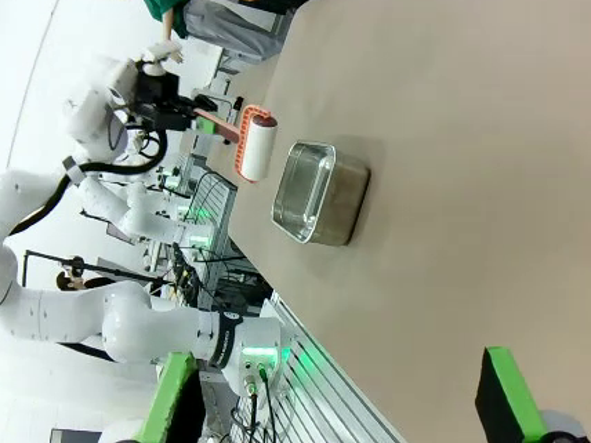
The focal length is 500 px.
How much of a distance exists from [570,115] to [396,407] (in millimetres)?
305

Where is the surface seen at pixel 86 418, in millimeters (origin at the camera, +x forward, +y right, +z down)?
(3165, -1514, 1377)

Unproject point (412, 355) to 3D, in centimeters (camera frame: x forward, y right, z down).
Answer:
(44.7, 10.7, 12.5)

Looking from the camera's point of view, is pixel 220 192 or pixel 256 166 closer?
pixel 256 166

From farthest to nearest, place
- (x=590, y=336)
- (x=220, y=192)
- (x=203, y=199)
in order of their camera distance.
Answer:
1. (x=203, y=199)
2. (x=220, y=192)
3. (x=590, y=336)

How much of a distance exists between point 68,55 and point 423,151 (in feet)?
13.237

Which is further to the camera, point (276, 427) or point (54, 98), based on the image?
point (54, 98)

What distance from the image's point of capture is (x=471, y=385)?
0.366 meters

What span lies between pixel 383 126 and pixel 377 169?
5.7 cm

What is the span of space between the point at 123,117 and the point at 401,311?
73.2cm

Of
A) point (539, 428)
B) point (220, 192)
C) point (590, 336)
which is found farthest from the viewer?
point (220, 192)

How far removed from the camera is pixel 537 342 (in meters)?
0.317

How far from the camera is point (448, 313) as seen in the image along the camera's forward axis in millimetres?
416

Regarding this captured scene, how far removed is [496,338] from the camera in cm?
35.5

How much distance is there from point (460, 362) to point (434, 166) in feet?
0.661

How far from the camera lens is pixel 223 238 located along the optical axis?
2164 mm

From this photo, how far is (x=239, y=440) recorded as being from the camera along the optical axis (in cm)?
117.1

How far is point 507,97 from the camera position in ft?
1.336

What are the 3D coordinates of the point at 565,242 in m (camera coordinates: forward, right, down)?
(0.315, 0.188, 0.014)

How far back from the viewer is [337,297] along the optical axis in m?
0.613

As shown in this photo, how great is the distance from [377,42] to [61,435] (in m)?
1.265

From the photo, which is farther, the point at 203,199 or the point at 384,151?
the point at 203,199

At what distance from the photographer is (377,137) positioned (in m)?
0.618
